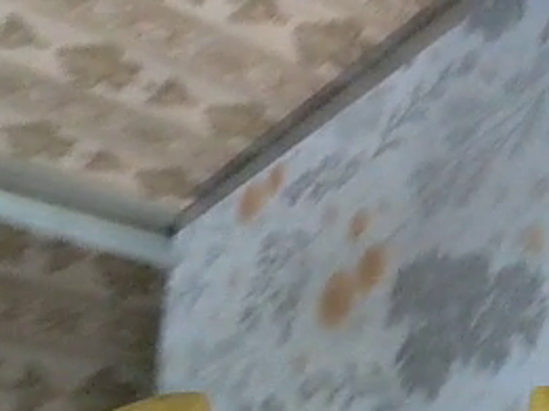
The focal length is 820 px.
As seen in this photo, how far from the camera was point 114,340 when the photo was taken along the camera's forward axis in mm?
865

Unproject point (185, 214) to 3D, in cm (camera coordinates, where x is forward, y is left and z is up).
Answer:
(87.2, 9.1, -0.8)

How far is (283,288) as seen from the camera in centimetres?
64.4

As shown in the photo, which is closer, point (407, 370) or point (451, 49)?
point (407, 370)

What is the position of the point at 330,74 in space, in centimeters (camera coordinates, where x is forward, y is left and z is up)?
(67.5, -4.7, 10.9)

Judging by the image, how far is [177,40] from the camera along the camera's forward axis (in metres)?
0.651

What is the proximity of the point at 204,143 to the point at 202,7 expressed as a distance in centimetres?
19.2

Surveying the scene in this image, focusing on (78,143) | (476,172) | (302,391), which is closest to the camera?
(476,172)

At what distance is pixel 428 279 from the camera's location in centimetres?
50.1

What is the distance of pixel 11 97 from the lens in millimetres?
733

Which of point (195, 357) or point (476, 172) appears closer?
point (476, 172)

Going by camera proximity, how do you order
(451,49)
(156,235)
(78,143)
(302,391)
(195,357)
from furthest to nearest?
1. (156,235)
2. (78,143)
3. (195,357)
4. (302,391)
5. (451,49)

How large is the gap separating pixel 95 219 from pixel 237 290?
0.768ft

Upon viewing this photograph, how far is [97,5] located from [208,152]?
8.52 inches

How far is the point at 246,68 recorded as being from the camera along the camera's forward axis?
67.6cm

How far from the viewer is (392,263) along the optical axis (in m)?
0.535

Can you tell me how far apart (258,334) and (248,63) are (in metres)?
0.216

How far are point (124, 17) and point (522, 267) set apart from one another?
36.0 cm

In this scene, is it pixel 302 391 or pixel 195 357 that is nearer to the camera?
pixel 302 391

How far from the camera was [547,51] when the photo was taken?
0.462m

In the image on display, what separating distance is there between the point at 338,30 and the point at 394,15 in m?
0.047

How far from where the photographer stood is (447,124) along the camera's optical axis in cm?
52.5

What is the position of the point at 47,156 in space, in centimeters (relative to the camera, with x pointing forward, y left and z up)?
(81.9, 21.9, 4.9)
